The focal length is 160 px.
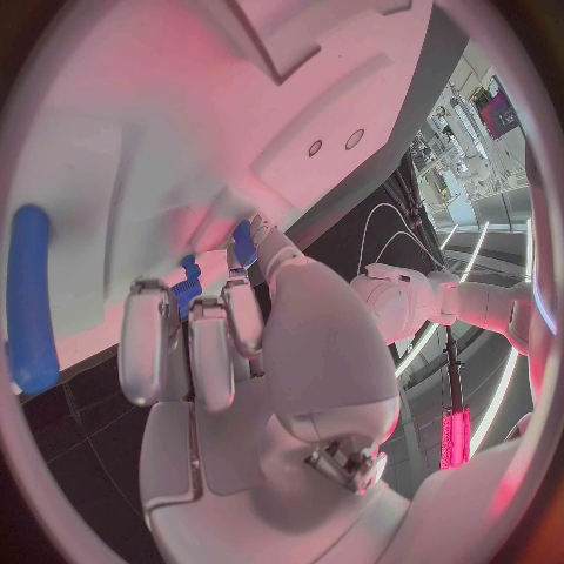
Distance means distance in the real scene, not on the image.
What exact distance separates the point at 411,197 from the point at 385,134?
0.584 m

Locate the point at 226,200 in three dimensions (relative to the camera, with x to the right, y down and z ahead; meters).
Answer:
(-0.035, -0.045, 0.102)

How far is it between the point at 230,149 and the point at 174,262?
94 millimetres

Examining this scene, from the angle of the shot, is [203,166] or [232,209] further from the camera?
[232,209]

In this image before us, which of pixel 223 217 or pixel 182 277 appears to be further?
pixel 182 277

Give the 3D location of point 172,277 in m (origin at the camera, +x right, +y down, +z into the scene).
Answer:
(-0.105, -0.003, 0.140)

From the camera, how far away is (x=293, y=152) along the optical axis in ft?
0.307

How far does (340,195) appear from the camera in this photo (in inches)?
11.60

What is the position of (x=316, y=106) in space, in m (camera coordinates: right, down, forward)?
(0.024, -0.085, 0.072)

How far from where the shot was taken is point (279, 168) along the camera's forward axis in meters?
0.101

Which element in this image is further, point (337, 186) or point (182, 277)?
point (337, 186)

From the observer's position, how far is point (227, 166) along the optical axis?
0.081 metres

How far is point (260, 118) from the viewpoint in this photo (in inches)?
2.56

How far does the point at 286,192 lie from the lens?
13.6 cm

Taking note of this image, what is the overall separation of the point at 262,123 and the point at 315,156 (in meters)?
0.059

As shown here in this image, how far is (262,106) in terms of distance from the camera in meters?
0.060

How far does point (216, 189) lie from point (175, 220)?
0.101 feet

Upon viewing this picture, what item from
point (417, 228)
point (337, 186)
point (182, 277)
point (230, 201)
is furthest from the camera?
point (417, 228)

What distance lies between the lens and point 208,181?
0.266ft

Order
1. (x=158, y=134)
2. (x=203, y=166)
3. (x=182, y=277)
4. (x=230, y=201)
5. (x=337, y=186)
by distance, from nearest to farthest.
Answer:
(x=158, y=134) → (x=203, y=166) → (x=230, y=201) → (x=182, y=277) → (x=337, y=186)

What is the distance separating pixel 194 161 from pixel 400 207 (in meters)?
0.784

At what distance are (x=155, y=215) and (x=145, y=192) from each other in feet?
0.057

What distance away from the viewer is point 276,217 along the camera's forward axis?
18.1cm
